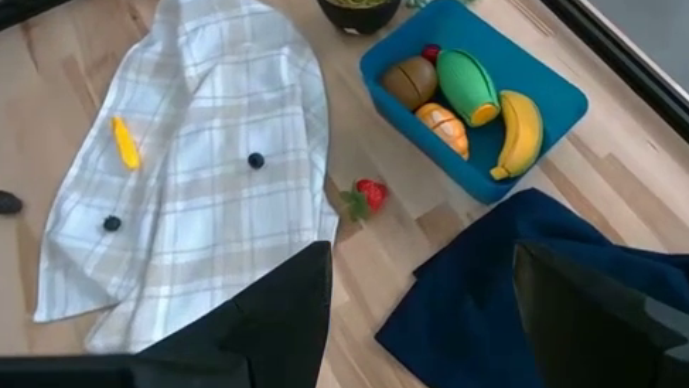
Which is at a greater distance from the camera, the surface at (x=324, y=322) or the surface at (x=379, y=349)? Answer in a sentence.
Answer: In terms of distance to the camera, between the surface at (x=324, y=322) and the surface at (x=379, y=349) the larger belongs to the surface at (x=379, y=349).
The surface at (x=543, y=20) from the surface at (x=324, y=322), distance (inches)? Answer in a sentence.
Answer: Taking depth into account, the surface at (x=543, y=20) and the surface at (x=324, y=322) are 20.5 in apart.
Please report the distance between the lens and the surface at (x=543, y=20). Measure in inches. Answer in a sentence.
Answer: Seen from the camera, the surface at (x=543, y=20) lies at a depth of 19.8 in.
Need depth of the surface at (x=263, y=138) from the camera. Measure in inches. Answer in a sentence.
Answer: Looking through the camera, the surface at (x=263, y=138) is about 18.0 in away.
What is the depth value of the surface at (x=531, y=190) (inches)? Answer in a sentence.
Answer: From where the picture was taken, the surface at (x=531, y=190) is about 16.8 in away.
Now find how far the surface at (x=263, y=138) is from the surface at (x=531, y=190). Measure in inches. Answer in a sentence.
Answer: The estimated distance from the surface at (x=263, y=138) to the surface at (x=531, y=190) is 10.3 in.
For this image, determine the depth of the surface at (x=379, y=63). Measure in inches. Answer in a sentence.
Answer: The camera is separated from the surface at (x=379, y=63) by 17.6 in.
Could you estimate how far the surface at (x=519, y=91) is from the camera (inches)? Answer in a sentence.
Answer: The photo places the surface at (x=519, y=91) at a depth of 17.7 in.
